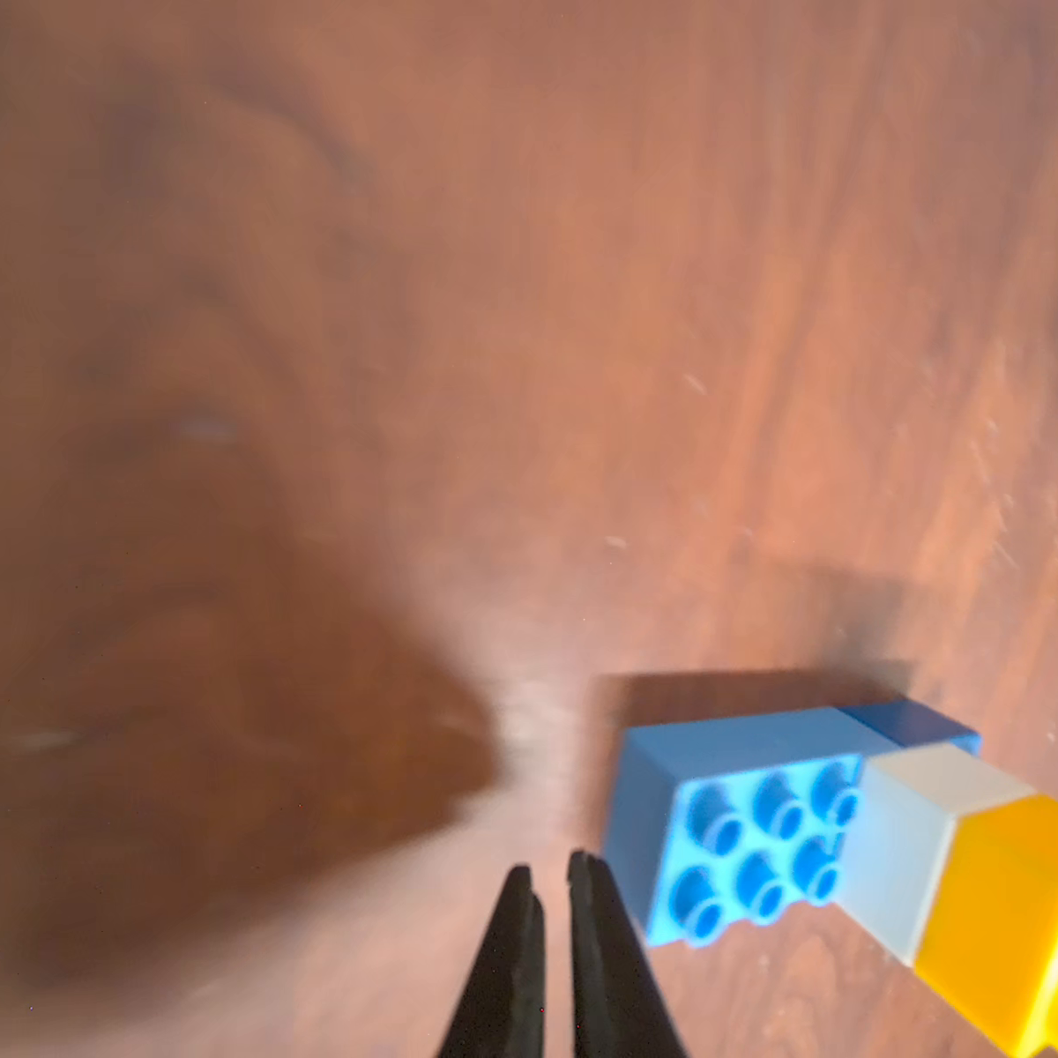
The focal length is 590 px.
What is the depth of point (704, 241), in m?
0.098
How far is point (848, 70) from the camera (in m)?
0.103
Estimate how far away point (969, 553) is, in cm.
15.4
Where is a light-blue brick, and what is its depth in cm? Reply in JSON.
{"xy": [731, 795], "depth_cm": 10.6}
